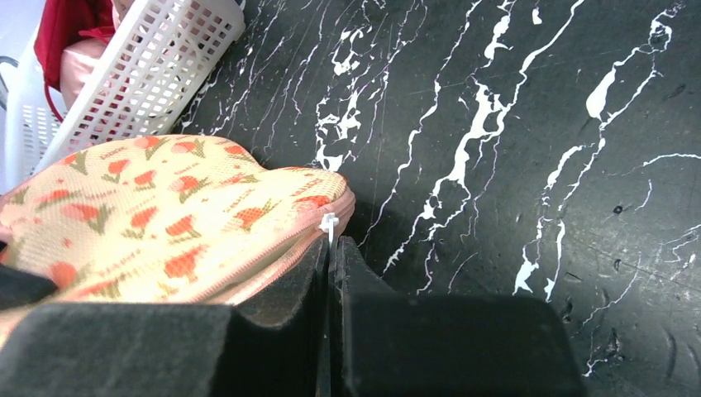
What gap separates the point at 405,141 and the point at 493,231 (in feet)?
0.27

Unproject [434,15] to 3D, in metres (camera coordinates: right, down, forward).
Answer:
(0.059, -0.132, 0.251)

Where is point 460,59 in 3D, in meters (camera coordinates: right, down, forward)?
(0.071, -0.092, 0.232)

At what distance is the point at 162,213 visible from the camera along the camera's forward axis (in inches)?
8.56

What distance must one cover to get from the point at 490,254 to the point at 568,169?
0.06 metres

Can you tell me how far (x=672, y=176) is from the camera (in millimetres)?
160

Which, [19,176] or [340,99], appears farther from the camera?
[19,176]

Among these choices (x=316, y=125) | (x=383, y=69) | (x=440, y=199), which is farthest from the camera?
(x=316, y=125)

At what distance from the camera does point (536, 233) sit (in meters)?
0.19

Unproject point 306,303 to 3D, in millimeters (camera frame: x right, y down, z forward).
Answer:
(-10, 23, 81)

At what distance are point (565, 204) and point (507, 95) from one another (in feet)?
0.24

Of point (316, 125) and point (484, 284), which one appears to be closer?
point (484, 284)

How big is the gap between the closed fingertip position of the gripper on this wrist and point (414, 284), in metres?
0.09

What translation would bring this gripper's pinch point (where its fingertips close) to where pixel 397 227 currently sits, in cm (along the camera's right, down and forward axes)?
(3.8, -0.1, 8.3)

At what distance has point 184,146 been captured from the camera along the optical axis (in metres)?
0.28

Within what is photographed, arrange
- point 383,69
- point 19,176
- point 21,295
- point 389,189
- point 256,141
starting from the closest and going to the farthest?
point 21,295 < point 389,189 < point 383,69 < point 256,141 < point 19,176

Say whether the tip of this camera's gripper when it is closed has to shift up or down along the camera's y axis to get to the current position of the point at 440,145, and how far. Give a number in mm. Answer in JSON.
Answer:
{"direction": "up", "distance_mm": 53}

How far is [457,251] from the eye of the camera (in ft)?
0.68

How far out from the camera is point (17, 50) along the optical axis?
1.768 feet

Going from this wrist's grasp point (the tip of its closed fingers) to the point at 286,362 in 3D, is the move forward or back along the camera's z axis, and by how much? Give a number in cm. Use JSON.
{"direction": "back", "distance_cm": 9.4}

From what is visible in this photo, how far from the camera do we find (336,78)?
0.29m

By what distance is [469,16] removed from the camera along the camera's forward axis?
23.5cm

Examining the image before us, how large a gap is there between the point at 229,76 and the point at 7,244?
0.804 feet

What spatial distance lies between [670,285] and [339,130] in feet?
0.70

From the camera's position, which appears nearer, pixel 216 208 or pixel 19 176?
pixel 216 208

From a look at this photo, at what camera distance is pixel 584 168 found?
0.18m

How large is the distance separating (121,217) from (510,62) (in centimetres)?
25.6
